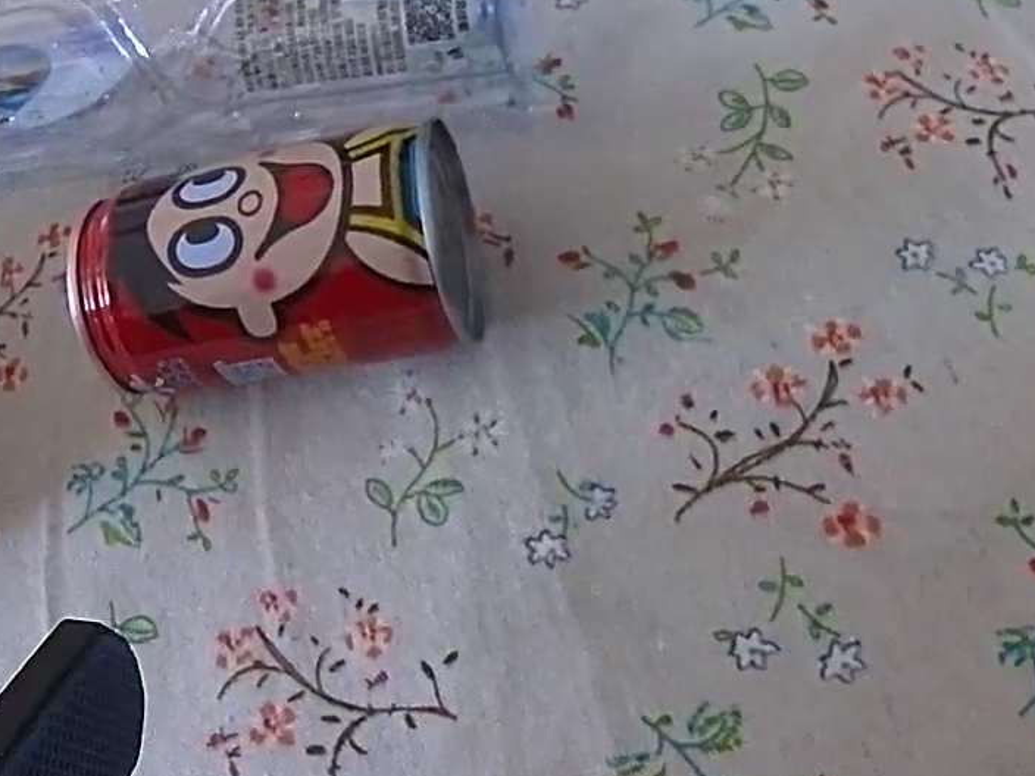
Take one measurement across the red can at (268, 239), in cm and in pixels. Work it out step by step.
Actual size ≈ 4.9 cm
Edges: (254, 155), (291, 375)
Apparent size = √((291 − 254)² + (375 − 155)²) = 223 px
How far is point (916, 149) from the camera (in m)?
0.272
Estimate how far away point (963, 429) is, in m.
0.225
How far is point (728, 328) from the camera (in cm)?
24.6
